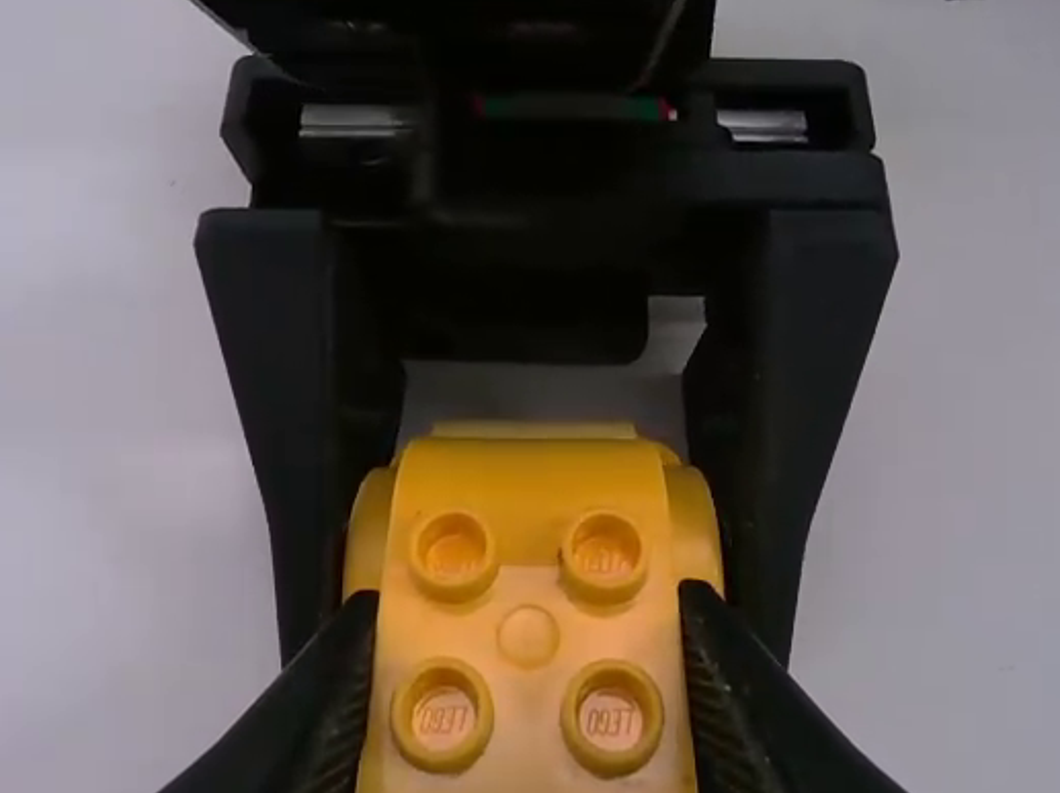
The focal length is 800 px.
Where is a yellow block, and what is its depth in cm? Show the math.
Pixel: (525, 550)
Edges: (378, 624), (677, 624)
Size in the image = 677 - 378 = 299 px
Actual size ~ 3.2 cm
Depth = focal length * actual size / size in the image = 800 * 3.2 / 299 = 8.6 cm
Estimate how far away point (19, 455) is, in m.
0.158
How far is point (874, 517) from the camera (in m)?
0.149
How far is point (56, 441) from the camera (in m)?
0.160
